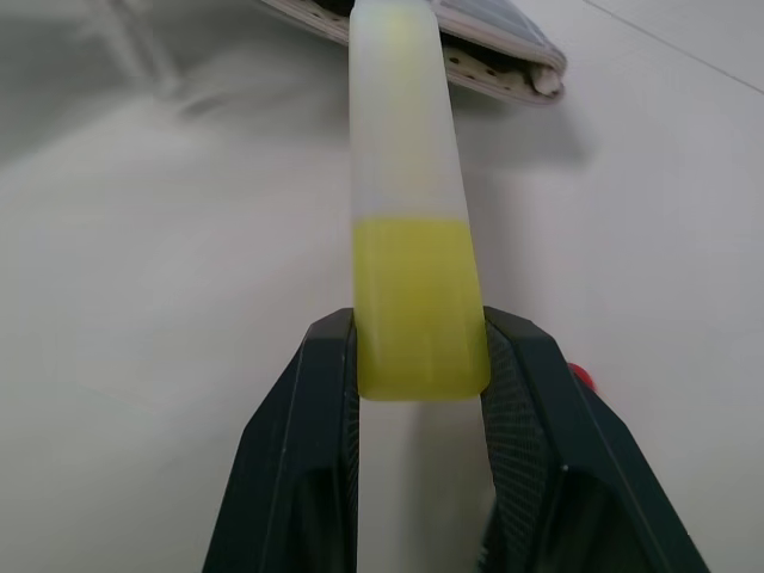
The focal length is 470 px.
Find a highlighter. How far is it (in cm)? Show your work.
Location: (408, 240)
Edges: (351, 203), (465, 196)
Size in pixels = √((465 - 351)² + (203 - 196)²) = 114 px
Real size ≈ 2.4 cm
Depth = focal length × real size / size in pixels = 470 × 2.4 / 114 = 9.9 cm
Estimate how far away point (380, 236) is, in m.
0.093
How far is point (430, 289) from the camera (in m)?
0.088
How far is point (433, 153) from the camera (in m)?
0.103
